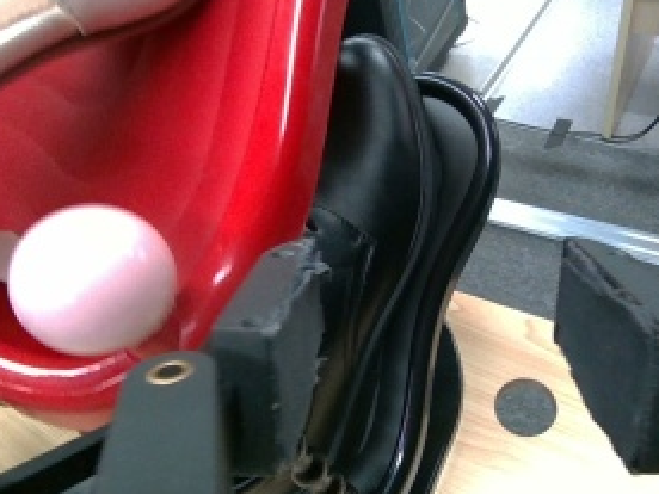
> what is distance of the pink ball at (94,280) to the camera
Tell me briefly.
Somewhere near 10.8 centimeters.
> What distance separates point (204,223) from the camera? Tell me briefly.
Its depth is about 14.5 centimeters.
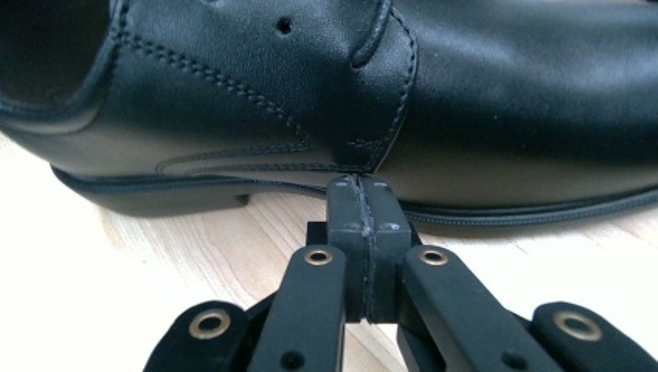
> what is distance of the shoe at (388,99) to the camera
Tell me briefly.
Somewhere near 8.6 centimeters.
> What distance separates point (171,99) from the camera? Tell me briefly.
Its depth is about 8.3 centimeters.
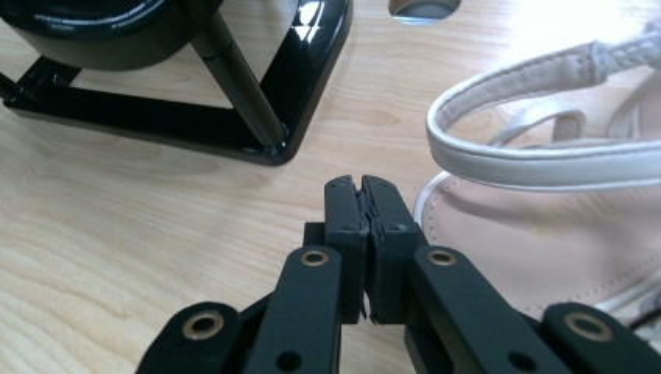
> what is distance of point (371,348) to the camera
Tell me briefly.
Somewhere near 14.4 centimeters.
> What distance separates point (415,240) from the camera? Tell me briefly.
Its depth is about 8.0 centimeters.
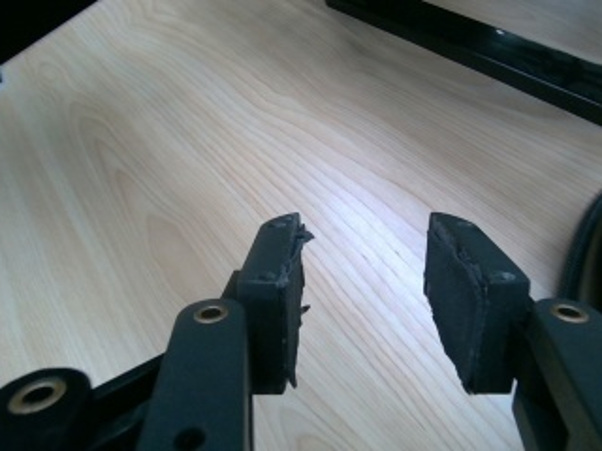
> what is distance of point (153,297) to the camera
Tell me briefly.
Somewhere near 25.1 centimeters.
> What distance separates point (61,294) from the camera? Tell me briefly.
Its depth is about 27.5 centimeters.
